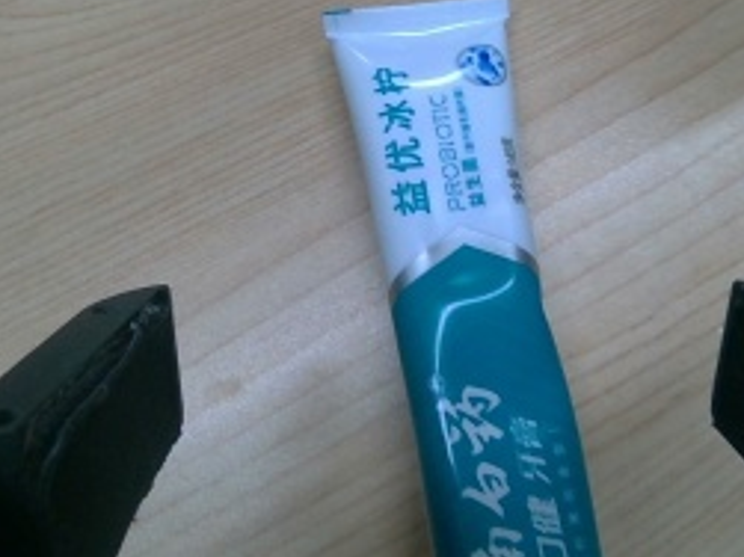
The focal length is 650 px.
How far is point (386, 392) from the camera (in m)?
0.151
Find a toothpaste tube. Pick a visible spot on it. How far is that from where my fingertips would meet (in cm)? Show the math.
Where the fingertips would meet: at (434, 321), depth ≈ 11.4 cm
Toothpaste tube: at (419, 51), depth ≈ 15.4 cm
Ahead = object depth - fingertip depth = 15.4 - 11.4 = 4.0 cm
Right of the fingertips ≈ 0.0 cm
Down from the fingertips ≈ -6.2 cm
Distance = √(ahead² + right² + down²) = √(4.0² + 0.0² + (-6.2)²) = 7.4 cm
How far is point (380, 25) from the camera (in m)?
0.157
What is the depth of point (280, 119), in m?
0.166
